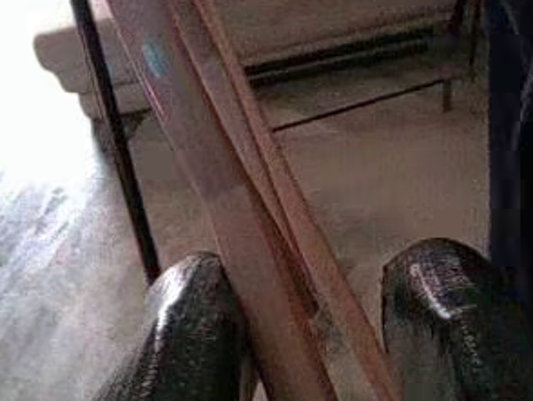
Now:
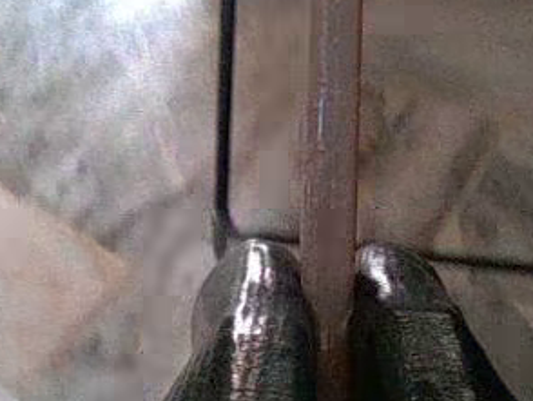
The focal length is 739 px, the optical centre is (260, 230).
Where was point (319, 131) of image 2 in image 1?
moved
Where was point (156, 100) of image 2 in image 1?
[99, 339]
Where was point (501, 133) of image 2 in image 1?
hidden
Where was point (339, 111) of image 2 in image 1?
moved
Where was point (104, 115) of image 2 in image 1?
[52, 371]
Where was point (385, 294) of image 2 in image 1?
on the gripper
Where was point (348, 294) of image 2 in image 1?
on the gripper
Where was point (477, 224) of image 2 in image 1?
hidden
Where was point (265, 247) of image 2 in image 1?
on the gripper
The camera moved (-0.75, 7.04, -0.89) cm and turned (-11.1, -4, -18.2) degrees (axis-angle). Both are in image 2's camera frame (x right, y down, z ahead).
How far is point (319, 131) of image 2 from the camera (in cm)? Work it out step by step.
Match in image 1: it moved, so can't triangulate
Depth ≈ 8.2 cm
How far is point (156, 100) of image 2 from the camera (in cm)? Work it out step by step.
Match in image 1: (99, 339)
Lens distortion: small
Corrected for the turn = (99, 339) rotated by (11.1, 4, 18.2) degrees = (149, 150)
Parallax in y = 150 − 100 = 50 px
Pixels from centre = 150 − 230 = -80 px
Depth = (focal length × move down − pixels from centre × move ahead) / parallax = (739 × 7.04 − (-80) × (-0.89)) / 50 = (5202.56 − 71.2) / 50 = 5131.36 / 50 = 102.6 cm
